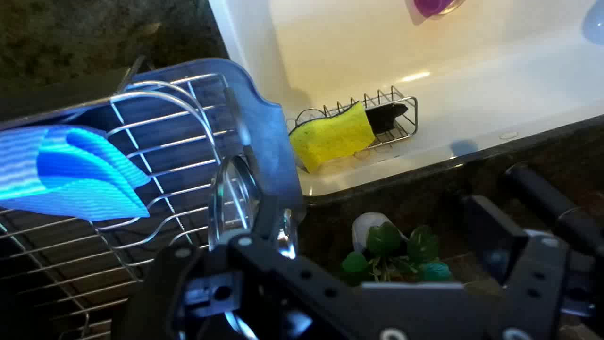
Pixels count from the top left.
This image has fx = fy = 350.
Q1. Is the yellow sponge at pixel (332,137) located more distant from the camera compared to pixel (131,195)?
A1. yes

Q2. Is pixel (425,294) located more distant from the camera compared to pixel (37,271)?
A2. no

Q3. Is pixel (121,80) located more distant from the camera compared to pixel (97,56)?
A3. no

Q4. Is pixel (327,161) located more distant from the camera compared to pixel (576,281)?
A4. yes

